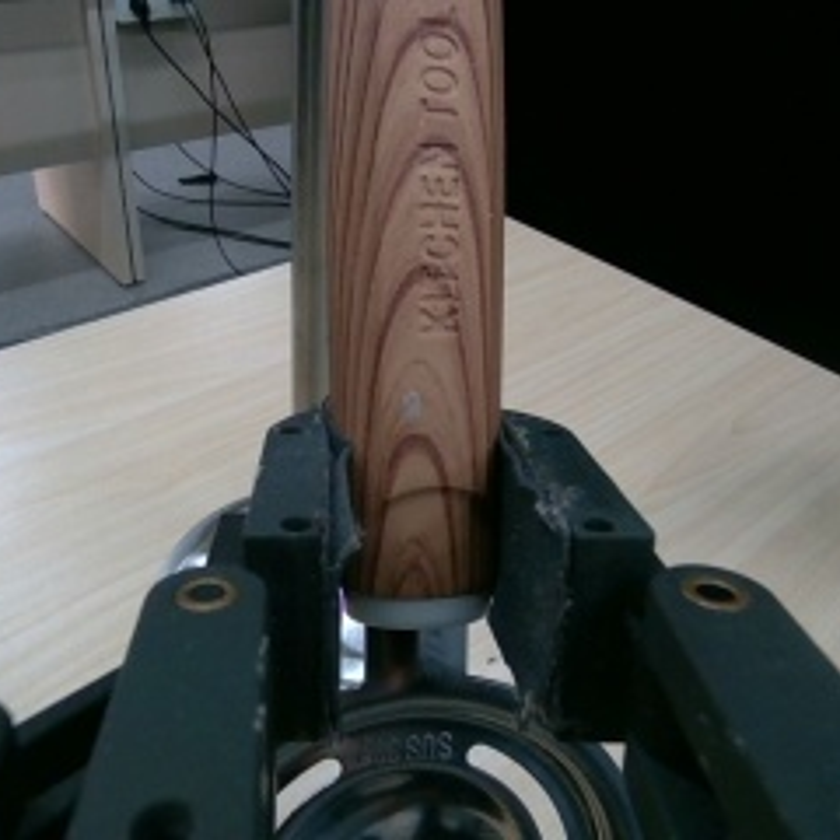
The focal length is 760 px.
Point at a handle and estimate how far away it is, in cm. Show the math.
Position in the image: (418, 295)
Edge pixels: (330, 315), (502, 315)
Span in pixels = 502 - 330 = 172 px
Actual span ~ 2.4 cm
Distance from the camera = focal length * actual span / span in pixels = 760 * 2.4 / 172 = 10.6 cm
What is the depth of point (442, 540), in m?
0.102
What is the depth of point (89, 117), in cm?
167.3
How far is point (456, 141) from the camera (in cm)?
9.6
